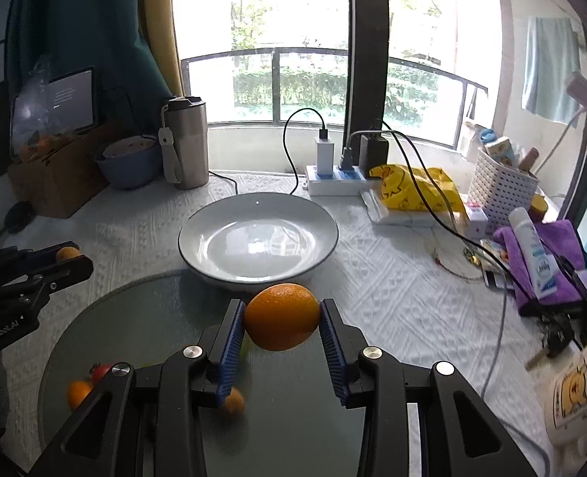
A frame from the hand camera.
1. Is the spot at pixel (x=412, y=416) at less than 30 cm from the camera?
yes
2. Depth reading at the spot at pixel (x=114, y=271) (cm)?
24.6 cm
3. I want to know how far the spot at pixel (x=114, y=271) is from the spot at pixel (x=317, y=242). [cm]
25.2 cm
